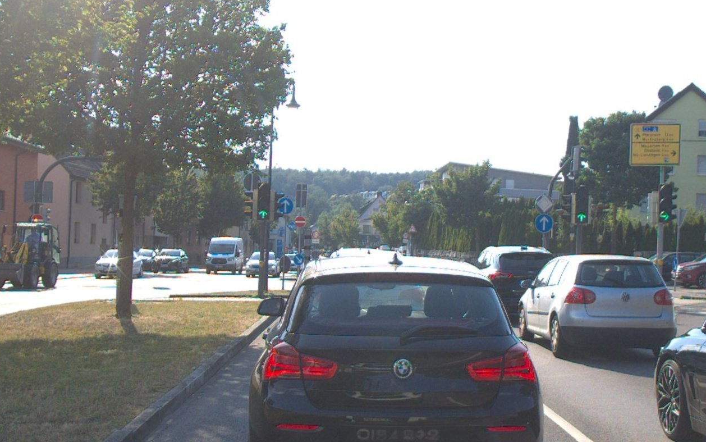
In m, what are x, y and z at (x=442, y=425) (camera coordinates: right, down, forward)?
(0.47, 1.03, 4.77)

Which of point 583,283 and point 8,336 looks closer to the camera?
point 583,283

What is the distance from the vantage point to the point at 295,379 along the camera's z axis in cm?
491

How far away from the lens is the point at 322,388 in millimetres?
4881

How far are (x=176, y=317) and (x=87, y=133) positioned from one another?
4731 mm

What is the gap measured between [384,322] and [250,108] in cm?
1348

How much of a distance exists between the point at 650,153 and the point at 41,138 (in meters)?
19.2

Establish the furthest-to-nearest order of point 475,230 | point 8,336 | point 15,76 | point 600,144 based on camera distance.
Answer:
point 475,230
point 600,144
point 8,336
point 15,76

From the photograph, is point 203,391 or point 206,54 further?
point 206,54

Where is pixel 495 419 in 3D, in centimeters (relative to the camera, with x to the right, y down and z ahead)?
(76, 100, 478)

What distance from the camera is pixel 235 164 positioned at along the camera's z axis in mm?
17557

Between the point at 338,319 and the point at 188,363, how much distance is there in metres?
5.99

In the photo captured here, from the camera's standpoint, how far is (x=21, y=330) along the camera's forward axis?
49.1ft

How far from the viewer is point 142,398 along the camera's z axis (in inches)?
329

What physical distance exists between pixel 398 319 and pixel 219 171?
491 inches

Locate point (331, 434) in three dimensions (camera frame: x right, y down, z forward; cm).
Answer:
(-12, 110, 485)

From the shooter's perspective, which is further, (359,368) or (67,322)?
(67,322)

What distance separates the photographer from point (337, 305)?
6.23 m

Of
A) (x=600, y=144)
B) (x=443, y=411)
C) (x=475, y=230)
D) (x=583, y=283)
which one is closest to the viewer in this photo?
(x=443, y=411)

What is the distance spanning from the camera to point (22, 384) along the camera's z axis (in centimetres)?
889

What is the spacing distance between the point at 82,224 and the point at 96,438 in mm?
59532

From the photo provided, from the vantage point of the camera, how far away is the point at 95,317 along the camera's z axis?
17.8 m

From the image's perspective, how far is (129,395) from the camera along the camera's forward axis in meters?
8.46
